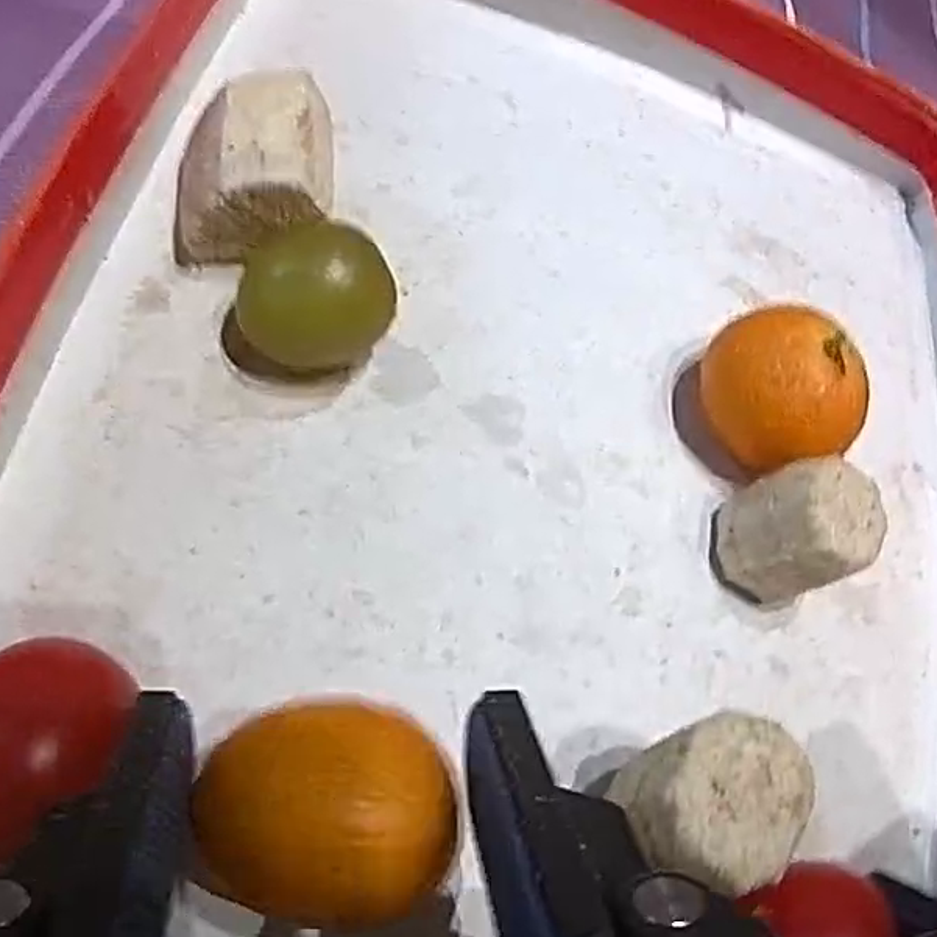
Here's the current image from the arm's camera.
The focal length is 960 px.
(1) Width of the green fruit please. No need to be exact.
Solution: 3 centimetres.
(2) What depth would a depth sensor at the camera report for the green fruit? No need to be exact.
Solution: 16 centimetres.
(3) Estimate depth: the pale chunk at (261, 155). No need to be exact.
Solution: 16 centimetres.
